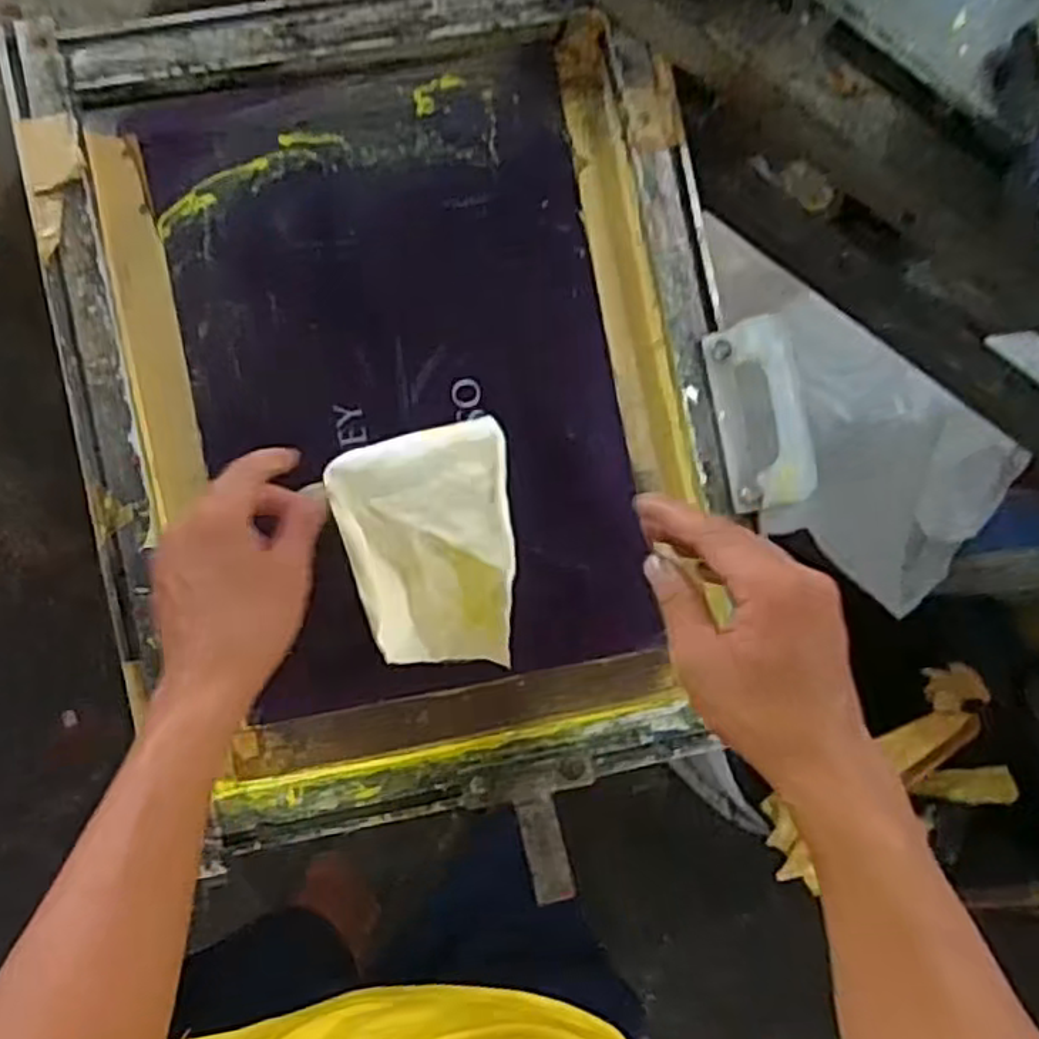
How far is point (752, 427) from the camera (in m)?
0.545
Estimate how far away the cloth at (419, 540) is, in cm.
54.0
